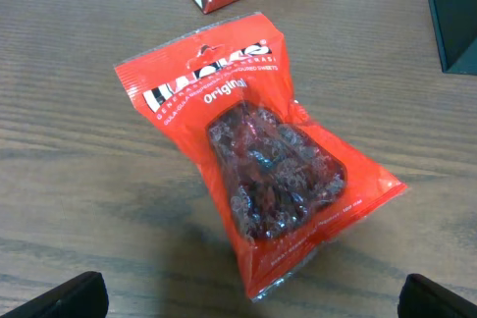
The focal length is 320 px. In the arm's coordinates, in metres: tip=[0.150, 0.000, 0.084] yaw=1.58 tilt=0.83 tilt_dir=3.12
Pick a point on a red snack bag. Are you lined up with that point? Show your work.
Red snack bag: at (294, 185)
Spot straight below the gripper: (242, 296)
Offset right in the picture ≈ 0.027 m
Offset up in the picture ≈ 0.058 m
Picture right, in the arm's axes = (cos(yaw), sin(yaw)) = (cos(1.58), sin(1.58)) = (-0.009, 1.000)
Picture up, in the arm's axes = (-sin(yaw), cos(yaw)) = (-1.000, -0.009)
Move = offset right × picture right + offset up × picture up = 0.027 × (-0.009, 1.000) + 0.058 × (-1.000, -0.009) = (-0.058, 0.026) m
Target = tip + move = (0.150, 0.000) + (-0.058, 0.026) = (0.092, 0.026) m
Length of the move = √((-0.058)² + 0.026²) = 0.064 m
Lined up (within 0.02 m)? 0.064 ≥ 0.02, so no
